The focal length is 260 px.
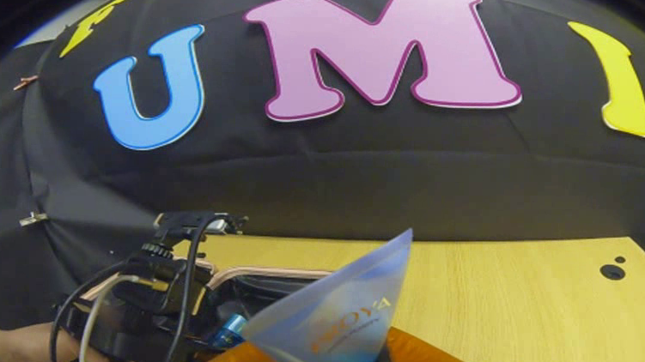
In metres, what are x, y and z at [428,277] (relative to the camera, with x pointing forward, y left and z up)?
(0.358, -0.168, -0.165)

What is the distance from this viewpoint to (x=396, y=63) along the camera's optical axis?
0.310 metres

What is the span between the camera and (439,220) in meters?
0.425

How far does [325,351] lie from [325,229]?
0.435 m

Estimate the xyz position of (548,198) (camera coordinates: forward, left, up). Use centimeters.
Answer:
(32.5, -40.2, -0.1)

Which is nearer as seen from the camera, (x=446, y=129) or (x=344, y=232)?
(x=446, y=129)

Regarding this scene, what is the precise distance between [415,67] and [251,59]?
0.240m

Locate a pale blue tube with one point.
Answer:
(337, 320)

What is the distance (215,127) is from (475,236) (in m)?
0.527

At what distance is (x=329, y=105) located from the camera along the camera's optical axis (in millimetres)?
370

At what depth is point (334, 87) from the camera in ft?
1.158

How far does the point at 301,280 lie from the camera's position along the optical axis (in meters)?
0.331

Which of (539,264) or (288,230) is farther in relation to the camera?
(288,230)

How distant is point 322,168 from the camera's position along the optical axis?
1.418ft

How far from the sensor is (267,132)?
417mm

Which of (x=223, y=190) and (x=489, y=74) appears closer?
(x=489, y=74)

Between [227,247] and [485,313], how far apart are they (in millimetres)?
546

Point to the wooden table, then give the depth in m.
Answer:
[538, 320], 0.199 m

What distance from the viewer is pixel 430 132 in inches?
13.84
